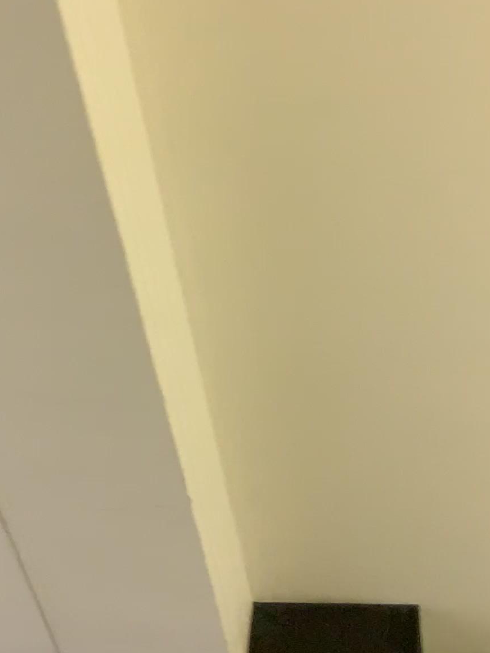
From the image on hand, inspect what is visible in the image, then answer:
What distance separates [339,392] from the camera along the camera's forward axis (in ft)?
4.39

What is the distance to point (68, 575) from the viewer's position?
1.37m

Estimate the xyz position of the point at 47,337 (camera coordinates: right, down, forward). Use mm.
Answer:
(-240, 14, 1087)

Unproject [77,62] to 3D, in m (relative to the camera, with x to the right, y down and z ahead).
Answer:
(-0.17, -0.26, 0.88)

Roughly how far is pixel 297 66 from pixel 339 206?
19cm

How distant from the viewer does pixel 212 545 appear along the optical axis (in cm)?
140

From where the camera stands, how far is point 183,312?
1266 millimetres

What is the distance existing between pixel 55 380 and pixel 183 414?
0.67 feet

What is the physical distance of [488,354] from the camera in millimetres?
1268

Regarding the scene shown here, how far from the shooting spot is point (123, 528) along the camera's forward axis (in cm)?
129

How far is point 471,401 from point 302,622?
55 cm

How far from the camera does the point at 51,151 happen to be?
0.93 metres

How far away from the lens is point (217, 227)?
1189 millimetres

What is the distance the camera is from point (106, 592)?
1.38 m

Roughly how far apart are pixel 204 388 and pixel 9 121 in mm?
564

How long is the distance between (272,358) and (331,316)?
115 millimetres

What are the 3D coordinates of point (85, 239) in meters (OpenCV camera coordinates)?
(-0.18, -0.10, 0.99)

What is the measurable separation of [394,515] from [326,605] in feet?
0.83
